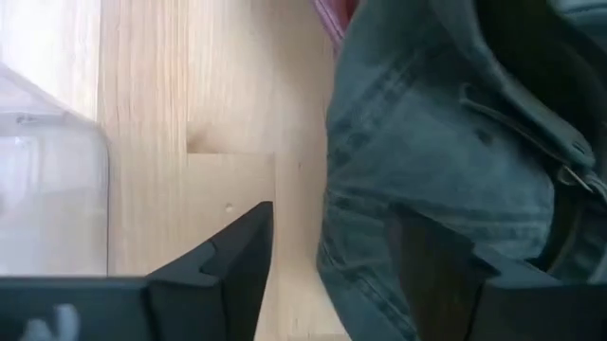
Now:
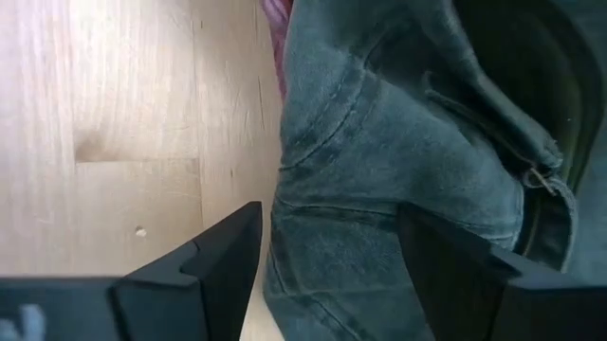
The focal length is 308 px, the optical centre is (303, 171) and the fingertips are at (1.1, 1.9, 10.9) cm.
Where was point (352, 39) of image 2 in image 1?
[393, 56]
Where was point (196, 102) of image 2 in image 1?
[274, 108]
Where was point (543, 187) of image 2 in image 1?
[579, 184]
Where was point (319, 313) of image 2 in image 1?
[363, 287]
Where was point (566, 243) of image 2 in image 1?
[603, 240]
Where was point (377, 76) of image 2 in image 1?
[405, 87]
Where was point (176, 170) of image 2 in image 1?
[257, 161]
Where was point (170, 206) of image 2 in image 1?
[251, 189]
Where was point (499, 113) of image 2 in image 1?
[528, 117]
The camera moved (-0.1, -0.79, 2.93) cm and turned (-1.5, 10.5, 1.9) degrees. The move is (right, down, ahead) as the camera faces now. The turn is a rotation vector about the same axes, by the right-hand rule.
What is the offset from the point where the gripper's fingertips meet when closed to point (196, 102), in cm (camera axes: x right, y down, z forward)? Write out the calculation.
Same point in image 1: (274, 108)
Lens distortion: small
With the camera's turn undone = (274, 108) rotated by (1.5, -10.5, -1.9) degrees = (213, 99)
Shift in x = 213 − 196 = 17 px
Pixels from centre = 213 − 303 = -90 px
Depth = (focal length × move right − pixels from centre × move ahead) / shift = (308 × (-0.1) − (-90) × 2.93) / 17 = (-30.8 − (-263.7)) / 17 = 232.9 / 17 = 13.7 cm
Right of the camera = (x − centre x) × depth / focal length = (196 − 303) × 13.7 / 308 = -4.8 cm
Down from the camera = (y − centre y) × depth / focal length = (102 − 171) × 13.7 / 308 = -3.1 cm
Offset = (right, down, depth) − fingertips = (-4.8, -3.1, 13.7) − (1.1, 1.9, 10.9) = (-5.9, -5.0, 2.8) cm
Between the fingers? no
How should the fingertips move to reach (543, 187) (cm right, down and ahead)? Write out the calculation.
Same point in image 1: (579, 184)
Lens distortion: small
With the camera's turn undone = (579, 184) rotated by (1.5, -10.5, -1.9) degrees = (491, 168)
Shift in x = 491 − 543 = -52 px
Pixels from centre = 491 − 303 = 188 px
Depth = (focal length × move right − pixels from centre × move ahead) / shift = (308 × (-0.1) − 188 × 2.93) / (-52) = (-30.8 − 550.84) / (-52) = -581.64 / (-52) = 11.2 cm
Right of the camera ≈ 8.9 cm
Down from the camera ≈ 0.6 cm
Offset = (right, down, depth) − fingertips = (8.9, 0.6, 11.2) − (1.1, 1.9, 10.9) = (7.8, -1.3, 0.3) cm
Between the fingers? no
